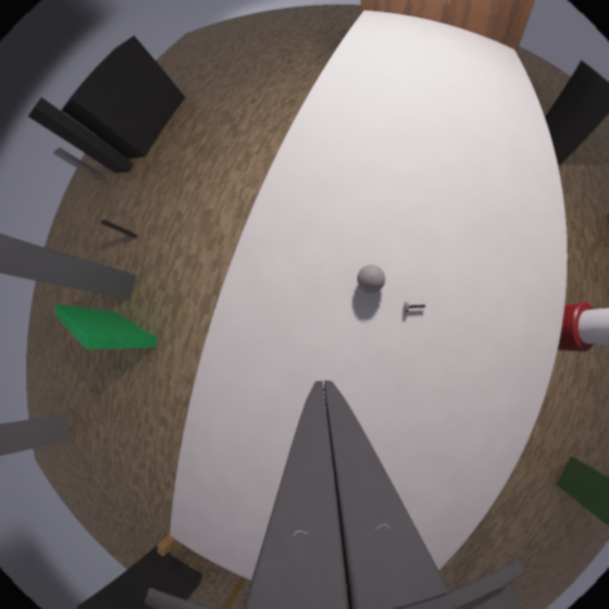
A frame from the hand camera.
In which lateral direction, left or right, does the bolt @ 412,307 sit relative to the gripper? right
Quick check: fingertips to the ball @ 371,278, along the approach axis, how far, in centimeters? 18.7 cm along the approach axis.
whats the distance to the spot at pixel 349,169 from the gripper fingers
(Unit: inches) Approximately 14.5 in.
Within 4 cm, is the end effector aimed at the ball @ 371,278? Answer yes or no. no
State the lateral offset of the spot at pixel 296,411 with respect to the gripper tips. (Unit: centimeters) For the spot at pixel 296,411: 2.4 cm to the left.
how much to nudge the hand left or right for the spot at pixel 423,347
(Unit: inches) It comes to 6.2 in to the right.
